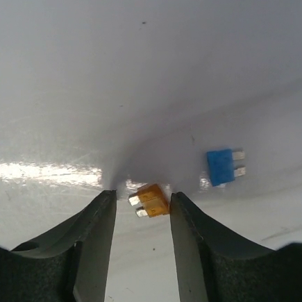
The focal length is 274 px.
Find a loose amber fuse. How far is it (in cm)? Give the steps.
Pixel: (152, 200)
Endpoints: (141, 187), (156, 216)
Apparent size = √((156 - 141)² + (216 - 187)²) = 33 px
Actual size ≈ 1.8 cm
Distance from the camera = focal length · actual size / apparent size = 274 · 1.8 / 33 = 14.9 cm
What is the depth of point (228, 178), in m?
0.141
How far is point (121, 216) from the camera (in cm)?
15.8
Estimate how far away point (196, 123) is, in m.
0.129
